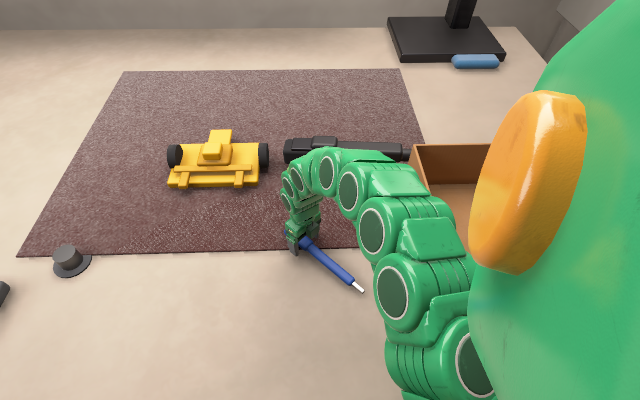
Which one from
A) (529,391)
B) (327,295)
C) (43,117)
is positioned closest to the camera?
(529,391)

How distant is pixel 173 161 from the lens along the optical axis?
3.948 feet

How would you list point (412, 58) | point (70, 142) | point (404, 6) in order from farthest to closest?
point (404, 6) → point (412, 58) → point (70, 142)

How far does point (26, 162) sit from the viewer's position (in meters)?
1.288

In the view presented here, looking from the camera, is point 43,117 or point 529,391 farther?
point 43,117

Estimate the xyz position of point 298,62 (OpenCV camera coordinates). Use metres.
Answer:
(-0.105, -0.672, 1.754)

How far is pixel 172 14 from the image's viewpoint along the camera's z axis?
8.621 feet

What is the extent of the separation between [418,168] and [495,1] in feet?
7.677

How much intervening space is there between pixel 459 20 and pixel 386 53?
0.433 metres

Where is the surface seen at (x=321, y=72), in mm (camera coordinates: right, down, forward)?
(7, -598, 1682)

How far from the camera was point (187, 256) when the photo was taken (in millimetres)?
1046

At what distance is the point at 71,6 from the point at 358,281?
2925 mm

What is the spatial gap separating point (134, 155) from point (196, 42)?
870mm

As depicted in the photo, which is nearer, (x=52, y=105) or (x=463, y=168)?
(x=463, y=168)

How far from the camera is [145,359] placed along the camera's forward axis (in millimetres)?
862

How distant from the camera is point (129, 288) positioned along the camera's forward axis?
979mm

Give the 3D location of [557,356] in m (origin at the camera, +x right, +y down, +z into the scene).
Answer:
(0.041, 0.027, 0.061)

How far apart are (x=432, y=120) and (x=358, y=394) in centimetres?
107.6

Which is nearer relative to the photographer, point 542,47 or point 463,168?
point 463,168

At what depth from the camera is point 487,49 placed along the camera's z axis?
175.6 cm

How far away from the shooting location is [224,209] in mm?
1150

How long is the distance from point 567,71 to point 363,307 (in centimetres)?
91.6

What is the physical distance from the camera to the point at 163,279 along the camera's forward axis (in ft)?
3.274
